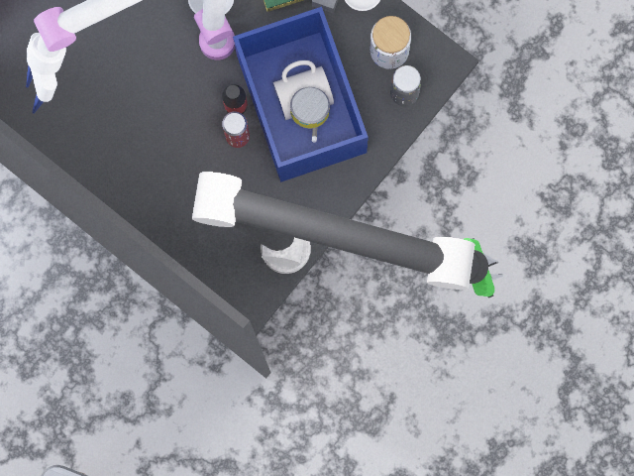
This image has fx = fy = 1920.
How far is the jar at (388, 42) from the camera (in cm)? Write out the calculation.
True size ≈ 8.3 cm
Edge pixels: (370, 42), (409, 42)
Apparent size = 409 − 370 = 39 px
Distance = focal length × true size / apparent size = 1920 × 8.3 / 39 = 408.6 cm
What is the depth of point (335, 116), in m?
4.229
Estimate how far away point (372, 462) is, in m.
4.952
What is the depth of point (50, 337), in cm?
501.1
